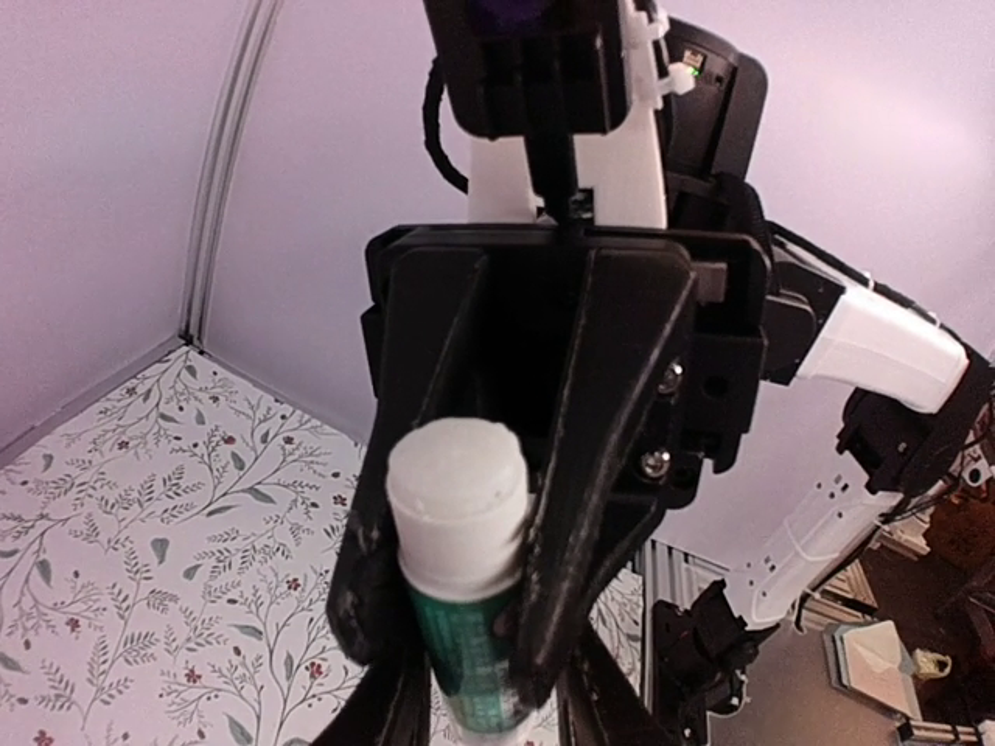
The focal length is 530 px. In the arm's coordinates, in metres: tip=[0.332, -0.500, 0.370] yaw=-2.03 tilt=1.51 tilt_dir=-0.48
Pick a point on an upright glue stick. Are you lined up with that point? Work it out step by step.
Upright glue stick: pixel (454, 513)
Where the gripper would land if lowered vertically: (494, 633)
Error right in the image ≈ -0.023 m
Error up in the image ≈ -0.014 m (as if seen from straight overhead; perspective puts the point's pixel above the landing spot)
Image right, in the arm's axes = (cos(yaw), sin(yaw)) = (cos(-2.03), sin(-2.03)) = (-0.443, -0.896)
Image up, in the arm's axes = (-sin(yaw), cos(yaw)) = (0.896, -0.443)
Move = error right × image right + error up × image up = -0.023 × (-0.443, -0.896) + (-0.014) × (0.896, -0.443) = (-0.002, 0.027) m
Goal = tip + move = (0.332, -0.500) + (-0.002, 0.027) = (0.330, -0.473) m
Distance to move = √((-0.002)² + 0.027²) = 0.027 m
Lined up (within 0.02 m)? 0.027 ≥ 0.02, so no
